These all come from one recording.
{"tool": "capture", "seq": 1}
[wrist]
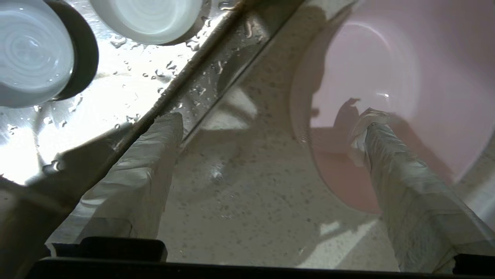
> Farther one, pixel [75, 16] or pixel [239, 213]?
Pixel [75, 16]
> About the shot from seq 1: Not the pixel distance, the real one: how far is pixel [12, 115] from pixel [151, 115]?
15 centimeters
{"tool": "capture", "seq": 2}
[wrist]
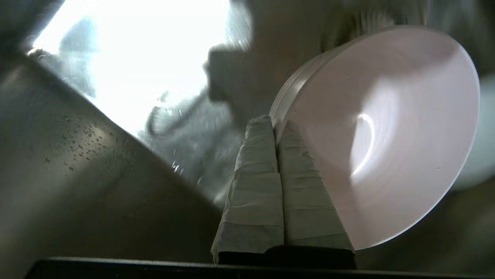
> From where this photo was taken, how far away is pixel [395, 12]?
28 centimeters
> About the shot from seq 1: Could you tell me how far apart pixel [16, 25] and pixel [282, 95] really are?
31 centimeters
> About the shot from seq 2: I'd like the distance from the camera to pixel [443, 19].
28 centimeters
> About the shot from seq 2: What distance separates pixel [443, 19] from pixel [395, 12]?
6 centimeters
